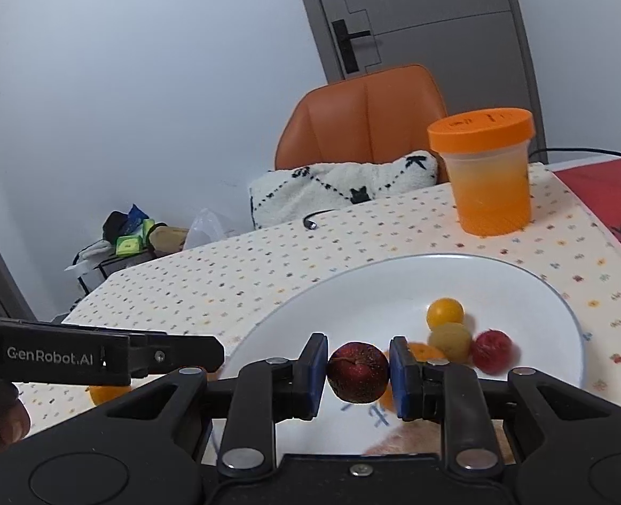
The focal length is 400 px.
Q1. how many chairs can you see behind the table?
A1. just one

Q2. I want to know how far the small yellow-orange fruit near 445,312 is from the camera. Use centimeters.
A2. 23.5 centimetres

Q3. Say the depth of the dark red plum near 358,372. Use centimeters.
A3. 11.9 centimetres

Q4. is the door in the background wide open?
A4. no, it's shut

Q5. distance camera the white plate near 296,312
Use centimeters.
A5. 28.5 centimetres

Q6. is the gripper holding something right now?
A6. yes, it's got a round dark red thing between its fingertips.

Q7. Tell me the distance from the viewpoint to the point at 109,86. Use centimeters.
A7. 173.0 centimetres

